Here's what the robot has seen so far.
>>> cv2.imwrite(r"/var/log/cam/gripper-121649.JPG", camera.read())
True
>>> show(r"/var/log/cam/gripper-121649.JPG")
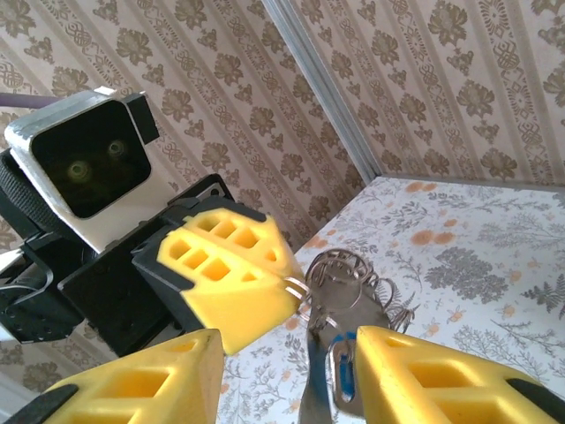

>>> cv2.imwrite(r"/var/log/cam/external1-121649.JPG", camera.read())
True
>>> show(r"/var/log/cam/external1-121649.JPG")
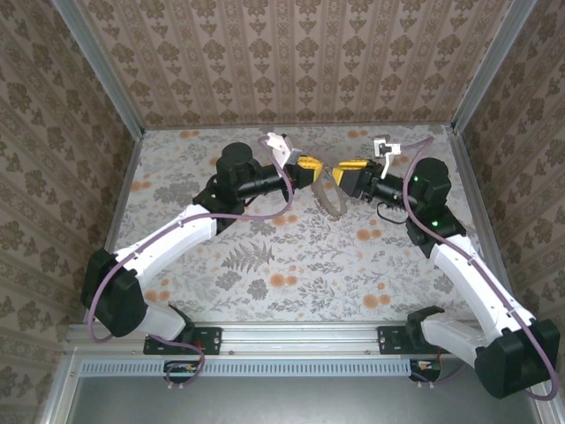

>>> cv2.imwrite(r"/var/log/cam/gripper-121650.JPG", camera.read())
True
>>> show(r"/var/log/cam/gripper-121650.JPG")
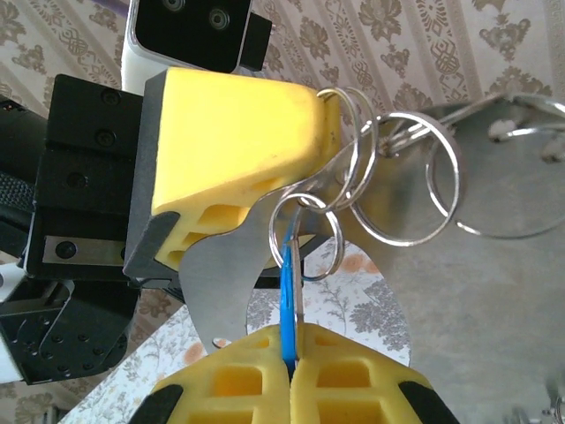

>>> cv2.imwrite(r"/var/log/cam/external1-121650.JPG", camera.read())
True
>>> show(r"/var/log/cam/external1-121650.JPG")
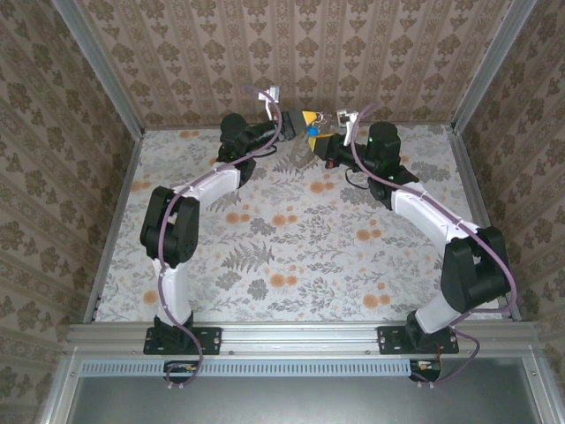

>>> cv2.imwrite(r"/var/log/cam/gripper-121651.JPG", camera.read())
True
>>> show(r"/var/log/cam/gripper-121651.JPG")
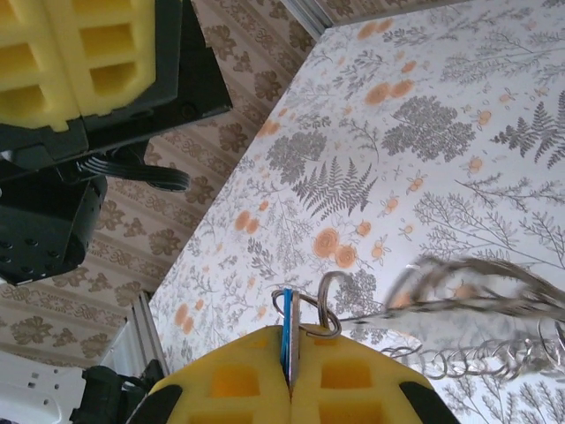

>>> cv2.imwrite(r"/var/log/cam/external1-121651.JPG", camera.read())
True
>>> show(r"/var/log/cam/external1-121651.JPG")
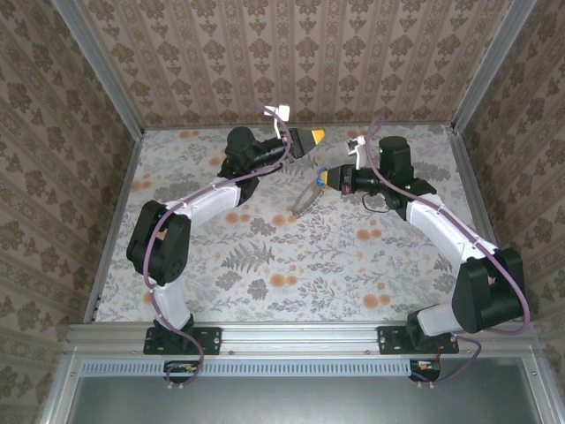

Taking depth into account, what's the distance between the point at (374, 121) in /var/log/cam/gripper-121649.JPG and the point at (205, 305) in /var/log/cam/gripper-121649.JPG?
791 millimetres
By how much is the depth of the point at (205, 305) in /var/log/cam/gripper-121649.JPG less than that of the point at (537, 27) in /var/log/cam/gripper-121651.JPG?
245 millimetres
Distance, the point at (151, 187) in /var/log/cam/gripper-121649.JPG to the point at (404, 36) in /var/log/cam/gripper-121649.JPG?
599 millimetres
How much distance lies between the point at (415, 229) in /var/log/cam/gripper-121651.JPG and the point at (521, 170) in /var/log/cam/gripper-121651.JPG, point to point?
110 millimetres
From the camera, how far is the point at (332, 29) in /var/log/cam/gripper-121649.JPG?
730 millimetres
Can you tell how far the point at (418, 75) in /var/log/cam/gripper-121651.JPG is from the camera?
468 millimetres
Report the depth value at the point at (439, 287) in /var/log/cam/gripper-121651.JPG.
318 millimetres
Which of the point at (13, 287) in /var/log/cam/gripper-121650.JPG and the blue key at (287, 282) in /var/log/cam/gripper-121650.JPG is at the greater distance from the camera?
the point at (13, 287) in /var/log/cam/gripper-121650.JPG
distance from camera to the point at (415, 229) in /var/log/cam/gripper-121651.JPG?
364 millimetres
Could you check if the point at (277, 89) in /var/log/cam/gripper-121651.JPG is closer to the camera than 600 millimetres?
no
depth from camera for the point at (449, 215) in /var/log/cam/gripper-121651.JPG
343 millimetres
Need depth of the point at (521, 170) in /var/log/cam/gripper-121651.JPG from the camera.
313 millimetres
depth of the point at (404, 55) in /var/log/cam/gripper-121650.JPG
456 millimetres
